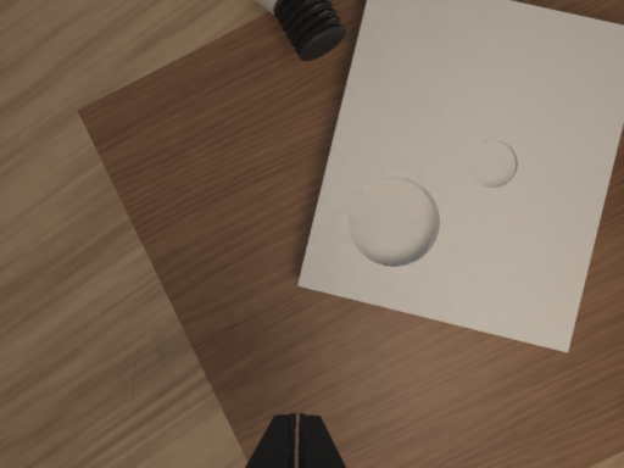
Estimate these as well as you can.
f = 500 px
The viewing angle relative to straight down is 2°.
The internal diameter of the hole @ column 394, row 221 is 4.3 cm.
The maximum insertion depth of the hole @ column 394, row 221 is 1.0 cm.
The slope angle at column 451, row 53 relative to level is 0°.
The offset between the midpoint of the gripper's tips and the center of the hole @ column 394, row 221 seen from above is 7.1 cm.
